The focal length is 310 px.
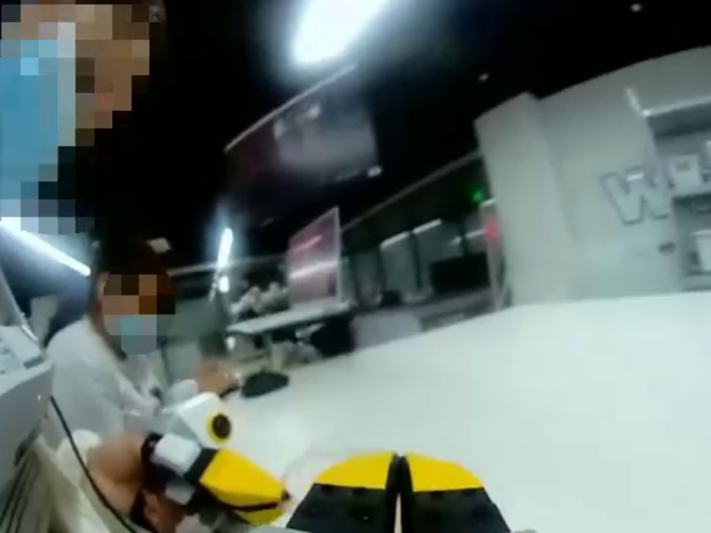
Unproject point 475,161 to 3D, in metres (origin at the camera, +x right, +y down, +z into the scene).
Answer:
(1.394, -1.302, 3.435)

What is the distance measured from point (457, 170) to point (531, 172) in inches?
45.27

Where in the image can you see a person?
(118, 371)

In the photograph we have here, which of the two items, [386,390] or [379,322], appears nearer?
[386,390]

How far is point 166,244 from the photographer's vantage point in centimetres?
401.8

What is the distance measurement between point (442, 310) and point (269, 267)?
9.177 ft

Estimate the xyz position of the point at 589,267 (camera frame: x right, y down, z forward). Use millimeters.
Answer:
(2127, -57, 2305)

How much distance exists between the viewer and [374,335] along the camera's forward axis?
273.1 cm

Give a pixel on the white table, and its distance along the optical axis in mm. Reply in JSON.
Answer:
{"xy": [606, 415], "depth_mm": 191}

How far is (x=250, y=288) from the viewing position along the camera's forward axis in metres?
4.33

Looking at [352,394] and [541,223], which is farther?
[541,223]

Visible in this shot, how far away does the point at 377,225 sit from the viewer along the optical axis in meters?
4.78

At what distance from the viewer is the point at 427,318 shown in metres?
2.46

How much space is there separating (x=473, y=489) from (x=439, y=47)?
2998 millimetres

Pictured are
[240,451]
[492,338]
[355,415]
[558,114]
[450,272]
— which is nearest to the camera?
[240,451]

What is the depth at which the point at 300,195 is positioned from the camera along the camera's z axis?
0.85m

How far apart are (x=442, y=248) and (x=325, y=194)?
128.96 inches

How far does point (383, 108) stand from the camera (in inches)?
121.91

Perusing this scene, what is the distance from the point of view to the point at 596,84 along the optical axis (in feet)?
6.67
